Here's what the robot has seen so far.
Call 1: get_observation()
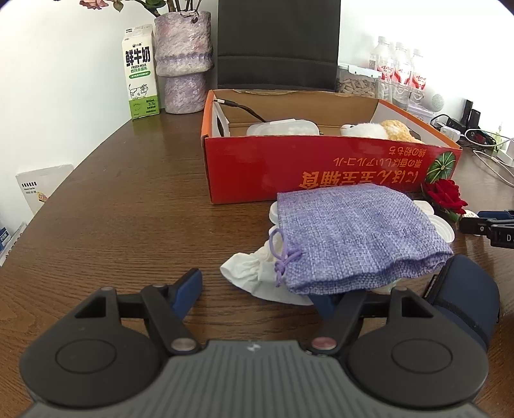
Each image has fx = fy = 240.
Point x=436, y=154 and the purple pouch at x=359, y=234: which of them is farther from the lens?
point x=436, y=154

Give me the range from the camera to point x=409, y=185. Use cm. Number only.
25.2

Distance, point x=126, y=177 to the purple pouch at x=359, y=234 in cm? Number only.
28.9

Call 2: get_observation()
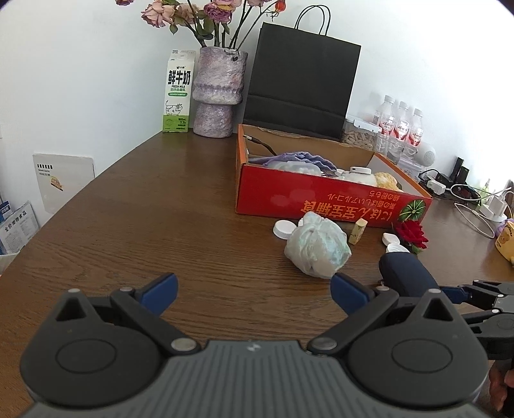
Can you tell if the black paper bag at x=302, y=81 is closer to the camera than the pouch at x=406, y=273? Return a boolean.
False

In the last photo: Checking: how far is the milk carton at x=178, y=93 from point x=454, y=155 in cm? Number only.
100.6

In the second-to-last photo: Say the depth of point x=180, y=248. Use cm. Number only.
19.3

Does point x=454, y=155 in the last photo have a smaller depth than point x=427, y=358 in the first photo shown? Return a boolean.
False

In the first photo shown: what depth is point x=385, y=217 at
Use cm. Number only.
13.1

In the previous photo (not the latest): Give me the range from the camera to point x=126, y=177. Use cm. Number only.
28.6

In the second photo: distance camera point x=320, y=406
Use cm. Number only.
3.7

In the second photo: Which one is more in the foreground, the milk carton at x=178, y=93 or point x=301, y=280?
point x=301, y=280

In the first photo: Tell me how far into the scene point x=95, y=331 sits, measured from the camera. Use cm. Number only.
5.5

